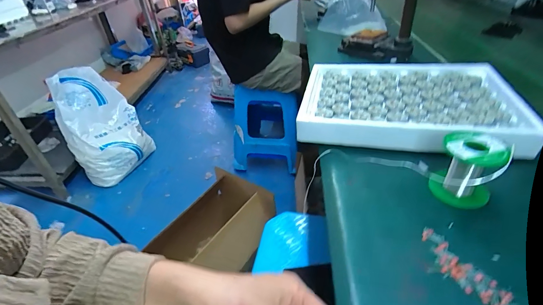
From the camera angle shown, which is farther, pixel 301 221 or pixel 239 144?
pixel 239 144

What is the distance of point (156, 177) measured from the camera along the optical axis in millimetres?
1619

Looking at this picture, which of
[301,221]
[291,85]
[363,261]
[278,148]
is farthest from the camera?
[278,148]

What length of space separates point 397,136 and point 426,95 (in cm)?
13.8

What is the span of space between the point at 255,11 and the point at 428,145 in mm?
828

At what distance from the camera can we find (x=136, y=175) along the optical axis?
161.5 cm

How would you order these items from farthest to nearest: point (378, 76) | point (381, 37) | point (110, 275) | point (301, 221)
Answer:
1. point (381, 37)
2. point (301, 221)
3. point (378, 76)
4. point (110, 275)

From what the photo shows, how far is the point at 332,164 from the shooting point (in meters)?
0.441

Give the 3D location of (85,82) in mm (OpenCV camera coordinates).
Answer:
(-963, -361, 1467)

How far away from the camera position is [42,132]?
1.670 meters

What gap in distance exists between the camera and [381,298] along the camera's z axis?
279mm

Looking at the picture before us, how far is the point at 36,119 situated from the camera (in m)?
1.666

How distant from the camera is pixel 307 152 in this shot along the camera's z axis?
140.3 centimetres

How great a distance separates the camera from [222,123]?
2036mm

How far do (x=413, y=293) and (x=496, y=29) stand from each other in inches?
41.30

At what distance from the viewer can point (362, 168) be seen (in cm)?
42.5

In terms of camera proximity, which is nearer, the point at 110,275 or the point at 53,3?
the point at 110,275

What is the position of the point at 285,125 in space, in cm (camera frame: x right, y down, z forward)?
(6.9, -13.1, 135.7)

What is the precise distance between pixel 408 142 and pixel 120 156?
1477 mm

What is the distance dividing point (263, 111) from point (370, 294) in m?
1.570

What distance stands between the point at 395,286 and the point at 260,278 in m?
0.140

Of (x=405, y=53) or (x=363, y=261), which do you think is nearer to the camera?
(x=363, y=261)

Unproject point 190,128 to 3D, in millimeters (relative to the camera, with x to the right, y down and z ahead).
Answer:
(-574, -168, 2019)
